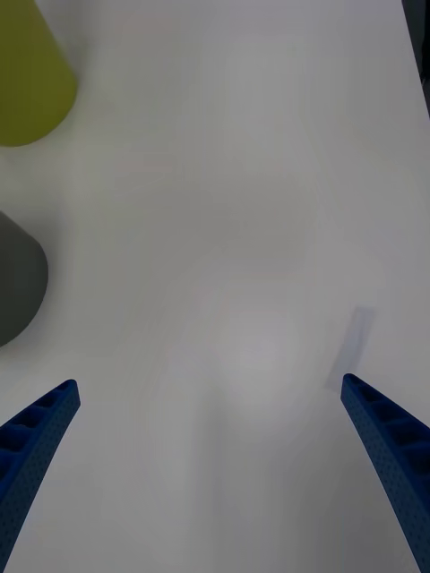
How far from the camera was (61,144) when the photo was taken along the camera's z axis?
1.571ft

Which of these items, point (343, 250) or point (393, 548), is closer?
point (393, 548)

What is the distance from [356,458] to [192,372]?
16.3cm

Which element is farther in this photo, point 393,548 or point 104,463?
point 104,463

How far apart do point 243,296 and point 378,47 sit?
35.5cm

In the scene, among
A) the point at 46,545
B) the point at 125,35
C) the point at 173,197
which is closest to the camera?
the point at 46,545

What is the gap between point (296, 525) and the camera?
28.7 centimetres

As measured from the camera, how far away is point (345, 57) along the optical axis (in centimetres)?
43.2

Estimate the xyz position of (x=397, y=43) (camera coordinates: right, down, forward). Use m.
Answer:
(0.224, -0.299, 0.426)

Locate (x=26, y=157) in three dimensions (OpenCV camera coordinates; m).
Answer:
(-0.260, -0.182, 0.484)

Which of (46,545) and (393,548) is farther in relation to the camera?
(46,545)

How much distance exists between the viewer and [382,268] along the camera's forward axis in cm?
34.4

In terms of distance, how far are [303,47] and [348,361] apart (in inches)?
15.55

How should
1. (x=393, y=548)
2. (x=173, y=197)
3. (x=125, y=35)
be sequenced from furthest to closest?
(x=125, y=35), (x=173, y=197), (x=393, y=548)

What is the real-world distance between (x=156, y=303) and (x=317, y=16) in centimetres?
43.0

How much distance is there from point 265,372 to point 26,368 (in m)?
0.268

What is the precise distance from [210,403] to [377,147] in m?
0.329

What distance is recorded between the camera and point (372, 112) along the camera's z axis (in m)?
0.403

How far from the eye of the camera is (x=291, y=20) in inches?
18.24

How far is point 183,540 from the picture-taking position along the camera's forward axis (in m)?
0.301

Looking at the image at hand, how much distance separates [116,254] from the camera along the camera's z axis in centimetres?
41.0

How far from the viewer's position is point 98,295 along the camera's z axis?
1.311 feet

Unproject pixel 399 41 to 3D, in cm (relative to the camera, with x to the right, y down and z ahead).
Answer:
(22.7, -30.1, 42.6)
